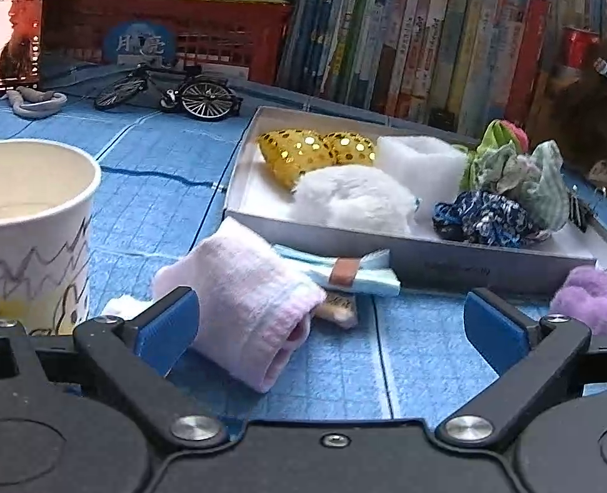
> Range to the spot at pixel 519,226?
about 13.2 in
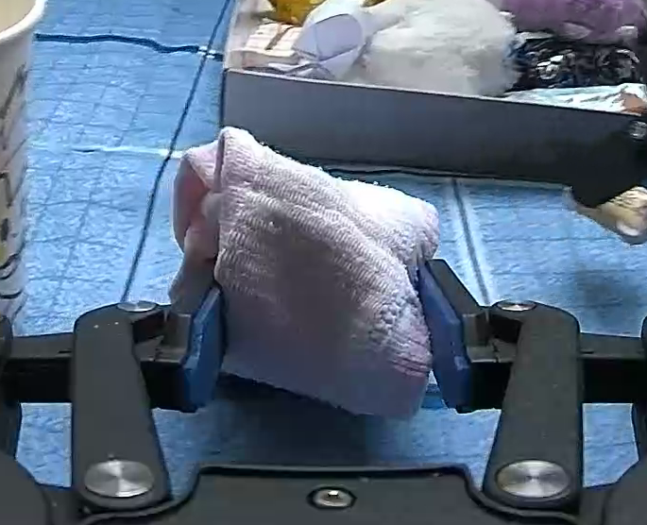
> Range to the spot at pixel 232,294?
about 5.5 in
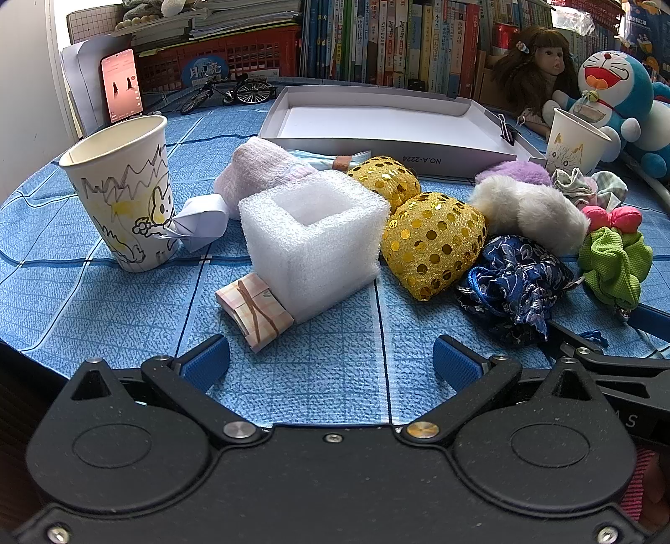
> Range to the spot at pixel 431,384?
about 5.6 in
